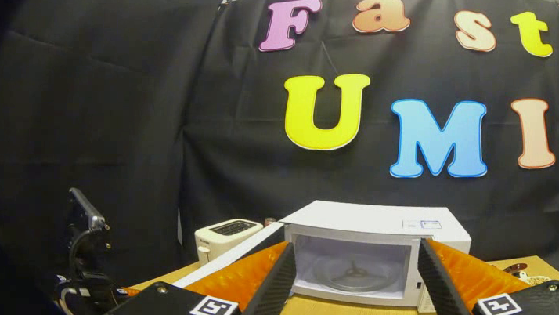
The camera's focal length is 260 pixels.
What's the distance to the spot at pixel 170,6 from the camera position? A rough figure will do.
about 92 cm
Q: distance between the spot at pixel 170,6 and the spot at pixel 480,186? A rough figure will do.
about 156 cm
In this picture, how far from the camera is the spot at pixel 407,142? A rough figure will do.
about 76 cm
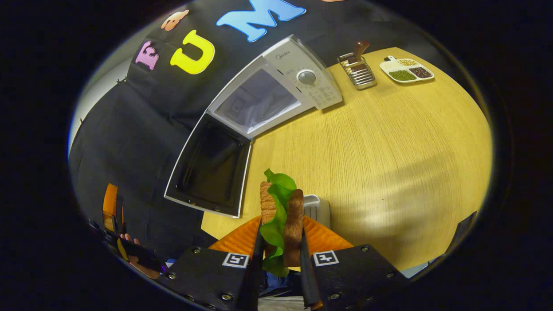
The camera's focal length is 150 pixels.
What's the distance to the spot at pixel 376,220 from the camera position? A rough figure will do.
about 16 cm
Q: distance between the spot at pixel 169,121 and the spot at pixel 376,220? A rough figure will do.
about 139 cm
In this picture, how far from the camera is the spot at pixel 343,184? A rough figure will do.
about 24 cm
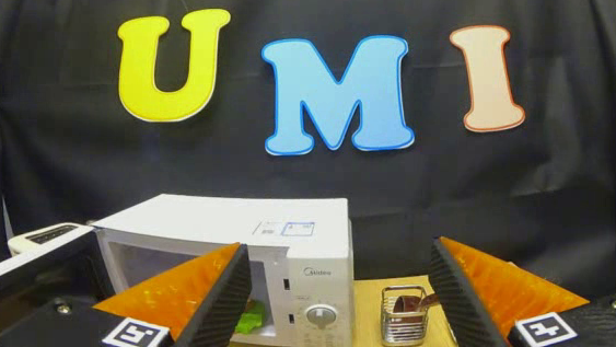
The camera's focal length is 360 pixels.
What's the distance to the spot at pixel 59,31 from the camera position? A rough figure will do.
about 79 cm
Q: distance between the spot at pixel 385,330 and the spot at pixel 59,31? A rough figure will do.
about 118 cm
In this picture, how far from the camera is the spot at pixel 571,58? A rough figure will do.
about 70 cm
